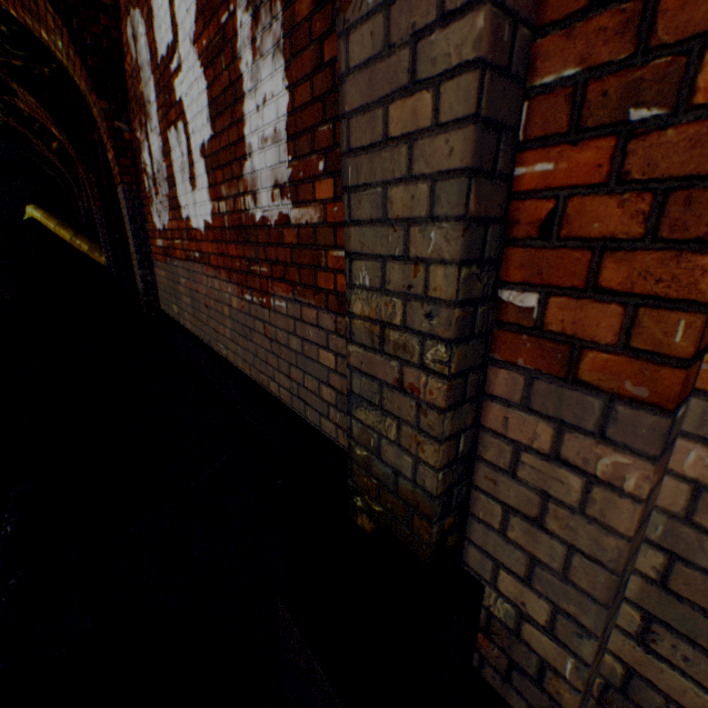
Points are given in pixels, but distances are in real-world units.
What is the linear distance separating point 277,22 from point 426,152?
128 centimetres

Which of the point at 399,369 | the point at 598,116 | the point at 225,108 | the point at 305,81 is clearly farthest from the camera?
the point at 225,108

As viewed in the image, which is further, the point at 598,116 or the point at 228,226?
the point at 228,226

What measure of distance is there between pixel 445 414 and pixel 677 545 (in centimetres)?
56

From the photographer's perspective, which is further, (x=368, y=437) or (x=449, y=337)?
(x=368, y=437)

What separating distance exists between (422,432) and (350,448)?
1.33 feet

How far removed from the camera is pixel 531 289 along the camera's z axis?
769mm

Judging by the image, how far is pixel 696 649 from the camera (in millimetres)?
786

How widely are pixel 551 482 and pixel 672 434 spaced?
25 centimetres

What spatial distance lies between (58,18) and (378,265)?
16.0 ft

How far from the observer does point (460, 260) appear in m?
0.80

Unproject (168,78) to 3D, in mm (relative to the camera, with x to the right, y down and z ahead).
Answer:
(-1466, -2176, 2810)

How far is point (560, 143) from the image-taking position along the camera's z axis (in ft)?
2.22

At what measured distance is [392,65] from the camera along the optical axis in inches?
32.4

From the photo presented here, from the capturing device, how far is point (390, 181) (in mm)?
905

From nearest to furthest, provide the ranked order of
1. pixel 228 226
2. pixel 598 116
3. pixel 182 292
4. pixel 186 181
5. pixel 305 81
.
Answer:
pixel 598 116
pixel 305 81
pixel 228 226
pixel 186 181
pixel 182 292

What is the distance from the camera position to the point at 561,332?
737 millimetres

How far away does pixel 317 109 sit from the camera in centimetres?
140

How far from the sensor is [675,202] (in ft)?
1.86

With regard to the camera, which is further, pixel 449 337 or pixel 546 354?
pixel 449 337

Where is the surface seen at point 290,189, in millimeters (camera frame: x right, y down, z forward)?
(-297, -771, 1668)

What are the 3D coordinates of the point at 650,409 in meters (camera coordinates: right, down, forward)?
(0.53, 0.10, 0.64)

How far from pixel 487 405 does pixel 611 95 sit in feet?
2.15
